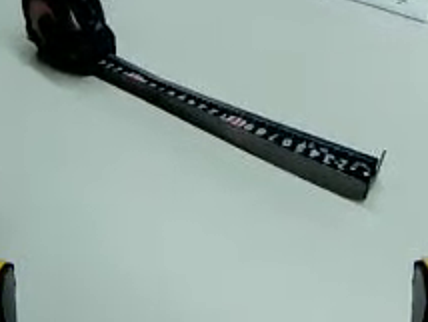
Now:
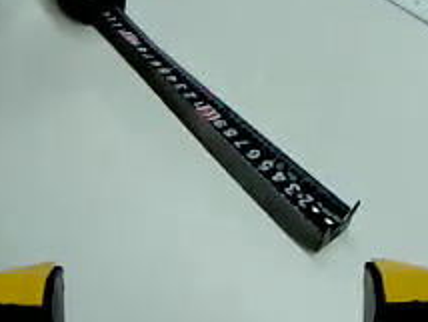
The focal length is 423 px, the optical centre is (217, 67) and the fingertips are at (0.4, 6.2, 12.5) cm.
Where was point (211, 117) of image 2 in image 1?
[239, 124]
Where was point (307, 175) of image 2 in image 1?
[335, 145]
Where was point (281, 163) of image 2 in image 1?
[311, 142]
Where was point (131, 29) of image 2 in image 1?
[132, 69]
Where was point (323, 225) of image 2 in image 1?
[364, 178]
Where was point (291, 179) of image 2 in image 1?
[324, 152]
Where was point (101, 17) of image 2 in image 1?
[98, 65]
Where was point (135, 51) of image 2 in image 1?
[146, 87]
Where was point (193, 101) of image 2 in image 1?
[217, 115]
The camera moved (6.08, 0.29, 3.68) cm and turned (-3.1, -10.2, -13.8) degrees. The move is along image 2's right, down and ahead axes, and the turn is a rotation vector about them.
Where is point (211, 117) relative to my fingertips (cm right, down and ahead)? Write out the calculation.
Match in image 1: (239, 124)
Lens distortion: small
Without the rotation = (239, 124) rotated by (3.1, 10.2, 13.8) degrees = (303, 115)
Parallax in x = 303 - 211 = 92 px
Pixels from centre = 303 - 217 = 86 px
Depth = (focal length * move right - pixels from centre * move ahead) / parallax = (423 * 6.08 - 86 * 3.68) / 92 = (2571.84 - 316.48) / 92 = 2255.36 / 92 = 24.5 cm
Right of the camera = (x - centre x) * depth / focal length = (211 - 217) * 24.5 / 423 = -0.3 cm
Down from the camera = (y - centre y) * depth / focal length = (117 - 67) * 24.5 / 423 = 2.9 cm
From the fingertips = (right, down, depth) - fingertips = (-0.3, 2.9, 24.5) - (0.4, 6.2, 12.5) = (-0.7, -3.3, 12.0) cm
Between the fingers? no
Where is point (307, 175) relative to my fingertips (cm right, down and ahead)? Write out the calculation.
Match in image 1: (335, 145)
Lens distortion: small
Without the rotation = (335, 145) rotated by (3.1, 10.2, 13.8) degrees = (398, 162)
Parallax in x = 398 - 307 = 91 px
Pixels from centre = 398 - 217 = 181 px
Depth = (focal length * move right - pixels from centre * move ahead) / parallax = (423 * 6.08 - 181 * 3.68) / 91 = (2571.84 - 666.08) / 91 = 1905.76 / 91 = 20.9 cm
Right of the camera ~ 4.6 cm
Down from the camera ~ 5.5 cm
From the fingertips = (right, down, depth) - fingertips = (4.6, 5.5, 20.9) - (0.4, 6.2, 12.5) = (4.2, -0.7, 8.4) cm
Between the fingers? no
